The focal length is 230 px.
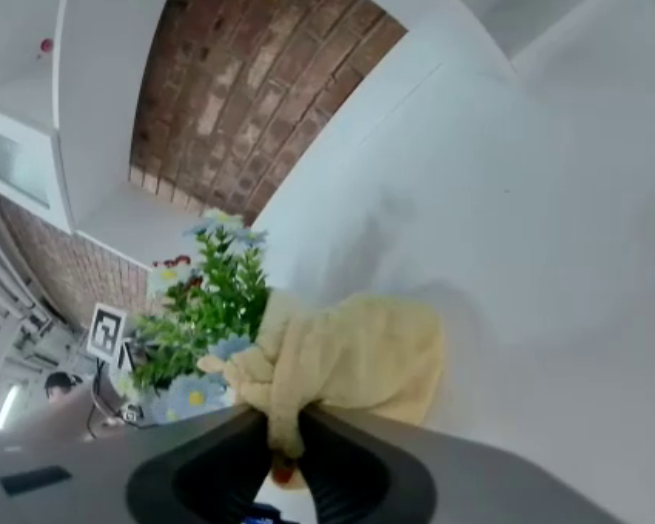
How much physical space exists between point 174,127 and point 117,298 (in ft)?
4.984

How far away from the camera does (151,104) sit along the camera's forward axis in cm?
46.1

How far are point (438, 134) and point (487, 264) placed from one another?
0.193m

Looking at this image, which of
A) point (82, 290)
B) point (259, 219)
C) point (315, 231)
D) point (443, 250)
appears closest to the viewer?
point (443, 250)

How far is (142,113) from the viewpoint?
0.475 metres

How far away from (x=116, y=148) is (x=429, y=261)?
2.349 feet

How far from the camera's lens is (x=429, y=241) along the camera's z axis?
20.9cm

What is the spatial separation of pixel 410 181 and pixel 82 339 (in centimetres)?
375.6

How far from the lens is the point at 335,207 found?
1.338 ft

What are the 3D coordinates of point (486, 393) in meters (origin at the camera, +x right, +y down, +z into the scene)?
(0.093, 0.071, 0.111)

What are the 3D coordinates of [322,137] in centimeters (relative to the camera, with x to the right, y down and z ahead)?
(-0.3, -27.4, 49.3)

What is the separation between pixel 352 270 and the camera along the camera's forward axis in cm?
28.5

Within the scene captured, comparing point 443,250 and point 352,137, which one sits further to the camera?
point 352,137

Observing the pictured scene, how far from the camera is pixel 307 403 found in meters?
0.090

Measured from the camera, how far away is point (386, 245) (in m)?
0.256

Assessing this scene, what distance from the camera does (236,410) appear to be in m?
0.080

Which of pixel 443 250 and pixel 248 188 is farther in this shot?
pixel 248 188

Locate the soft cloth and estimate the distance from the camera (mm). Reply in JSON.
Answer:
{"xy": [353, 352], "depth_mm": 106}
